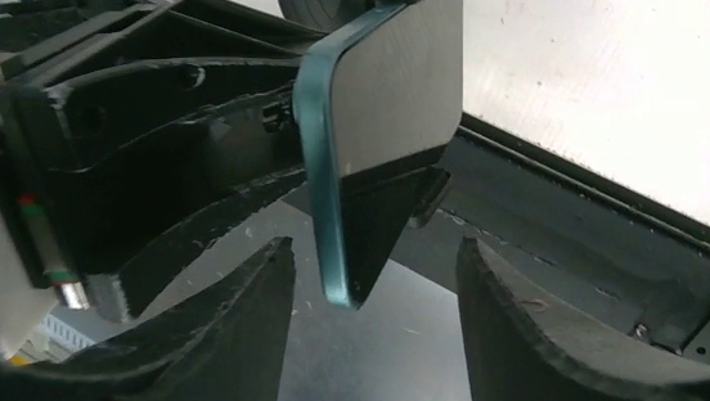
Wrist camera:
<question>Give the depth of point <601, 217> relative to the camera.</question>
<answer>About 39.1 centimeters from the camera.</answer>
<question>Give me the range from the camera to point <585, 210>.</question>
<answer>39.3 centimeters.</answer>
<question>What is the distance between the camera and point <412, 118>?</question>
<answer>The camera is 17.4 centimeters from point <412, 118>.</answer>
<question>Compute the depth of point <338, 253> in camera coordinates.</question>
<answer>Point <338, 253> sits about 13.6 centimeters away.</answer>
<question>Please determine how far apart point <412, 118> and point <585, 210> are.</question>
<answer>26.7 centimeters or so.</answer>
<question>Let me know the depth of point <111, 121>.</question>
<answer>I'd estimate 14.8 centimeters.</answer>
